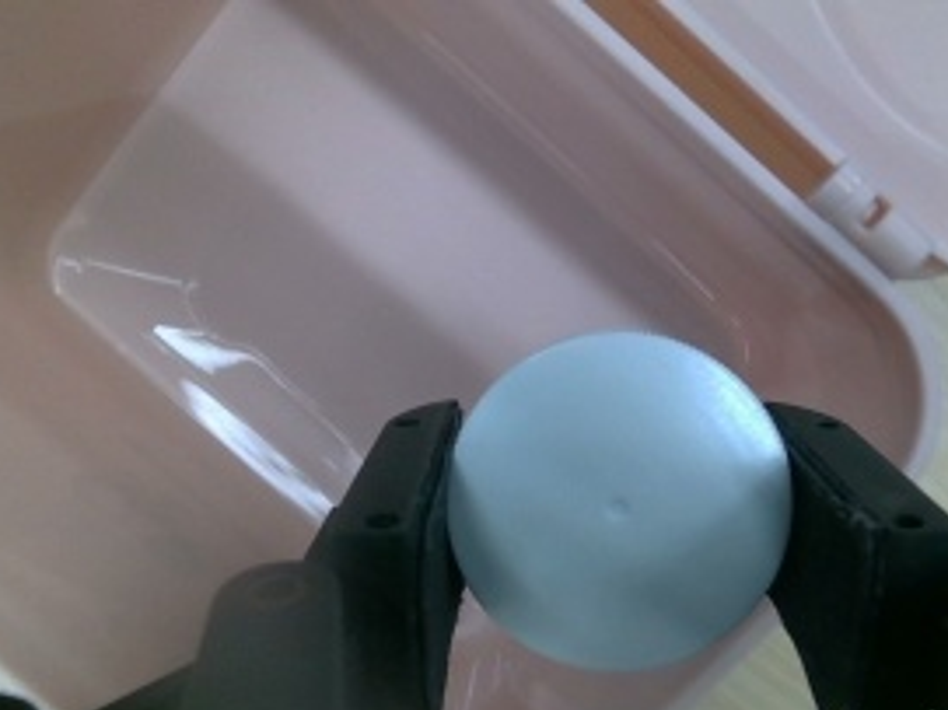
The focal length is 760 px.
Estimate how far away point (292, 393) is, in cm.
25.9
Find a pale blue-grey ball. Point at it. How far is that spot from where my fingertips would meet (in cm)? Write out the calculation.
Where the fingertips would meet: at (601, 463), depth ≈ 11.2 cm
Pale blue-grey ball: at (617, 522), depth ≈ 8.4 cm
Forward = object depth − fingertip depth = 8.4 − 11.2 = -2.8 cm
Right of the fingertips ≈ 0.0 cm
Down from the fingertips ≈ 0.5 cm
Distance = √(forward² + right² + down²) = √((-2.8)² + 0.0² + 0.5²) = 2.8 cm
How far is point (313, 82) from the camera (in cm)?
24.3
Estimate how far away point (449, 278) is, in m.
0.250
